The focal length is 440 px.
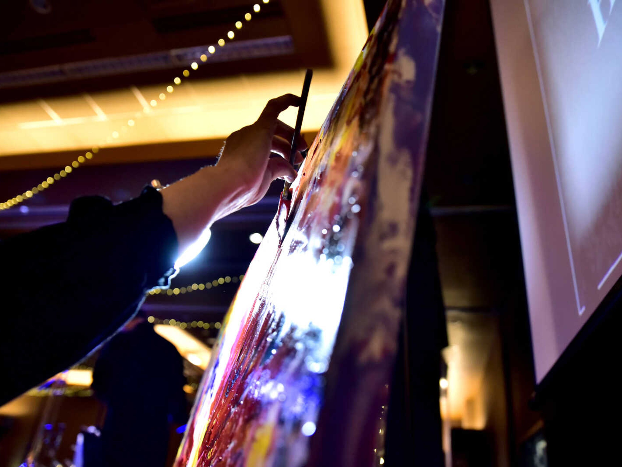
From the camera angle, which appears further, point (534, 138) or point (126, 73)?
point (126, 73)

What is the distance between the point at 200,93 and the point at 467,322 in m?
4.14

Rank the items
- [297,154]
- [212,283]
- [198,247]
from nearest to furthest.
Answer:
[198,247], [297,154], [212,283]

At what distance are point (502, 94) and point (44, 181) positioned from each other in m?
3.98

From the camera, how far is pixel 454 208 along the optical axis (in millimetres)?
3586

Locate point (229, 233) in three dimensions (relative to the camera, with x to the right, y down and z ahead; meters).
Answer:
(-0.82, 0.00, 4.38)

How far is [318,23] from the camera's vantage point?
106 inches

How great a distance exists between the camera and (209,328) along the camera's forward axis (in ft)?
22.5

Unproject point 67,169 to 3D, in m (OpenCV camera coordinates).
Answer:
(-2.23, -0.58, 3.97)

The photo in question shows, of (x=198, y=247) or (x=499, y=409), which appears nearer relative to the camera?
(x=198, y=247)

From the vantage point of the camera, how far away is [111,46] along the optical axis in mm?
2958

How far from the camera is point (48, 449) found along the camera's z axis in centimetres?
872

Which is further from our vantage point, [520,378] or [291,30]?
[520,378]

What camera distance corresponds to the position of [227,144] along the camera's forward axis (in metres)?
0.54

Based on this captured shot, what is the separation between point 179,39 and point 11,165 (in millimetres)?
2396

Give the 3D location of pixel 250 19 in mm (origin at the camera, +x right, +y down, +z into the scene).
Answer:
(-371, -1311, 2665)

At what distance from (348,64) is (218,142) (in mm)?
1281

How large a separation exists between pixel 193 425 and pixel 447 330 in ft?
16.8

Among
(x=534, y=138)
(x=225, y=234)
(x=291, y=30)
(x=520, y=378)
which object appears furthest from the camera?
(x=225, y=234)

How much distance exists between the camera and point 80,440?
2.35 metres

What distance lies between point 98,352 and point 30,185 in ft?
10.7

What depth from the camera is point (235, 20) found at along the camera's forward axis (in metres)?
2.68

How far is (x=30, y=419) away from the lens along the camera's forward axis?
366 inches
